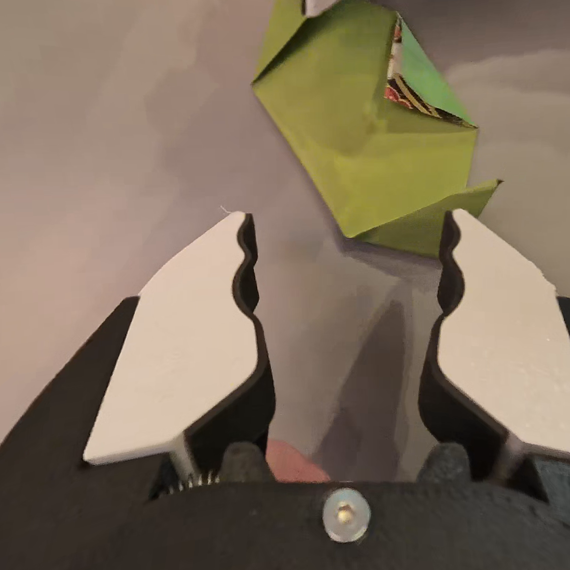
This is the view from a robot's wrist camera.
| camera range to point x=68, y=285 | 0.18 meters. |
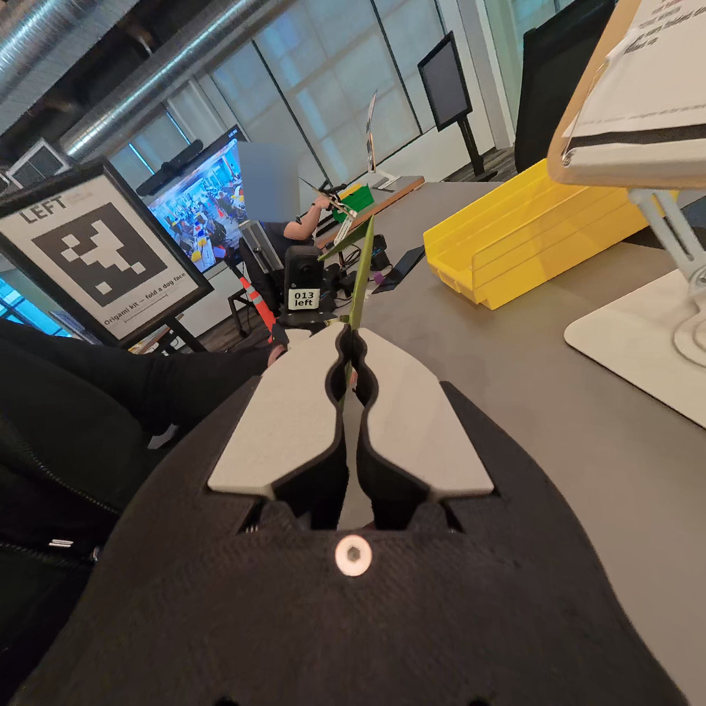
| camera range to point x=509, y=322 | 0.41 meters. |
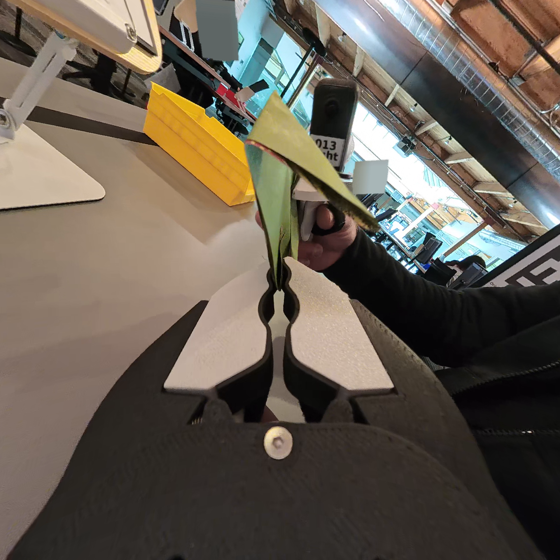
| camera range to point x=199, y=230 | 0.41 meters. |
